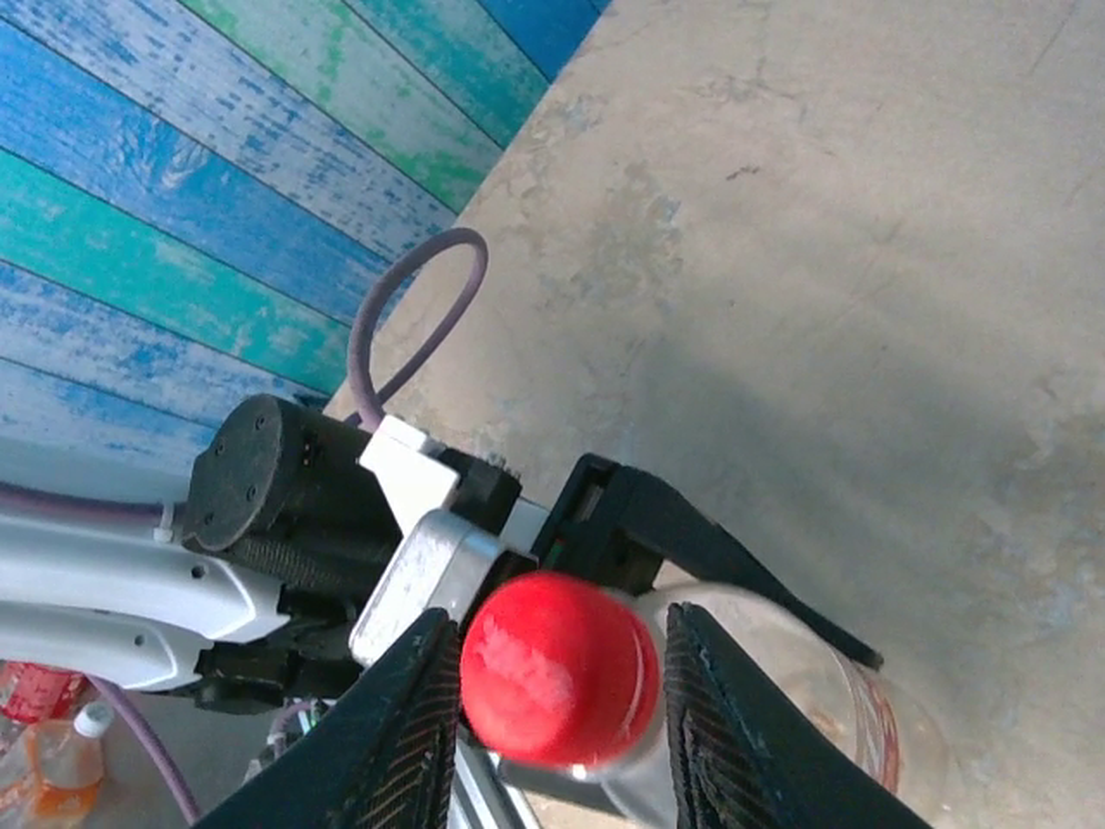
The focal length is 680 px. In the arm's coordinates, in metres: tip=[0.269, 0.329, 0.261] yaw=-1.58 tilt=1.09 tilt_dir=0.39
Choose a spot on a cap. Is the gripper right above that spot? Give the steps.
Cap: at (556, 669)
Going straight down, the gripper lands at: (639, 655)
Offset right in the image ≈ -0.009 m
Offset up in the image ≈ -0.003 m
Image right, in the arm's axes = (cos(yaw), sin(yaw)) = (cos(-1.58), sin(-1.58)) = (-0.009, -1.000)
Image up, in the arm's axes = (-sin(yaw), cos(yaw)) = (1.000, -0.009)
Move = offset right × image right + offset up × image up = -0.009 × (-0.009, -1.000) + (-0.003) × (1.000, -0.009) = (-0.003, 0.009) m
Goal = tip + move = (0.269, 0.329) + (-0.003, 0.009) = (0.266, 0.338) m
Distance to move = √((-0.003)² + 0.009²) = 0.009 m
Lined up (within 0.02 m)? 0.009 < 0.02, so yes
